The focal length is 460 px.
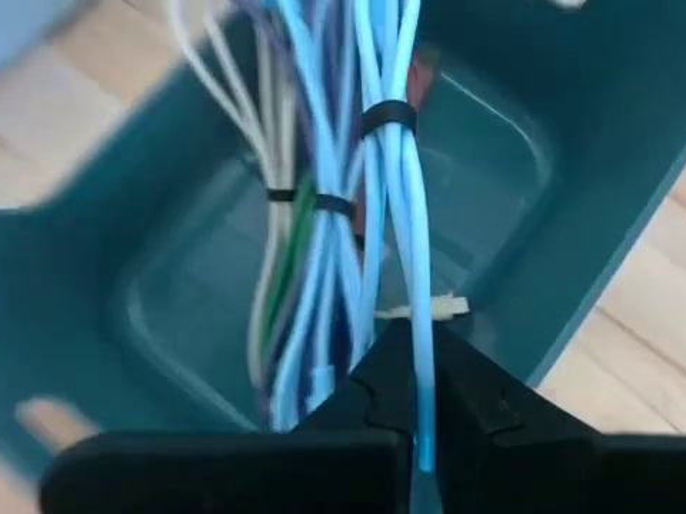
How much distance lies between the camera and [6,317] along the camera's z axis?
0.452ft

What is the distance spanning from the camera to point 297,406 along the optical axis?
0.136m

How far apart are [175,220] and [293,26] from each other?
0.093 meters

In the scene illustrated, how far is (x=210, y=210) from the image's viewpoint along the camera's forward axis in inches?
7.69

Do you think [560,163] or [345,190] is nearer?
[345,190]

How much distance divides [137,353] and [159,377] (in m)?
0.013

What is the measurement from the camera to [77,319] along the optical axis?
0.540 ft

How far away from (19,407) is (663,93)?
20.2cm

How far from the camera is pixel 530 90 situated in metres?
0.184

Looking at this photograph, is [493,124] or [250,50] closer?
[250,50]

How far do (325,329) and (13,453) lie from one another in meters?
0.081

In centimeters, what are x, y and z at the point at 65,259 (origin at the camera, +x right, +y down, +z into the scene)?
(-9.2, 0.1, 16.0)

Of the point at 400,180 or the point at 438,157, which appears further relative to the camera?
the point at 438,157

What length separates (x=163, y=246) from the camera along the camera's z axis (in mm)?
192

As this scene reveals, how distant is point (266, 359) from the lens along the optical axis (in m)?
0.166

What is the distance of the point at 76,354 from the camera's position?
0.509ft

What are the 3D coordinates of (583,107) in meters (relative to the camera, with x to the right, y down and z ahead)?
(0.091, -0.056, 0.168)

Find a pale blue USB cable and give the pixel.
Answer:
(399,186)
